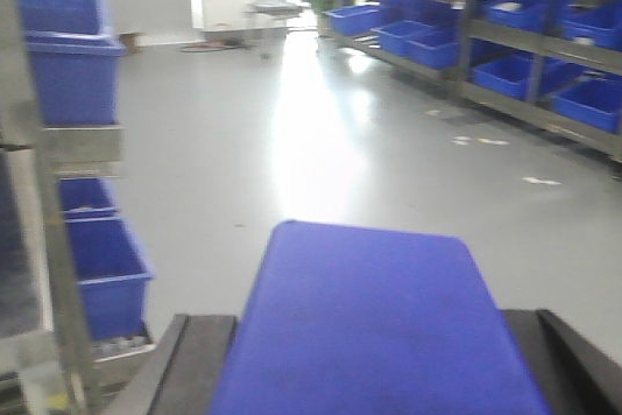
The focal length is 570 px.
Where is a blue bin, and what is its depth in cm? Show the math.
Pixel: (99, 266)
Edge pixels: (103, 219), (126, 335)
Size in the image = √((126 − 103)² + (335 − 219)²) = 118 px
Real size ≈ 30.4 cm
Depth = focal length × real size ÷ size in the image = 570 × 30.4 ÷ 118 = 146.8 cm
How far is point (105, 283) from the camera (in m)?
1.250
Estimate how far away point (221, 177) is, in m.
2.771
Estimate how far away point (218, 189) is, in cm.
265.9
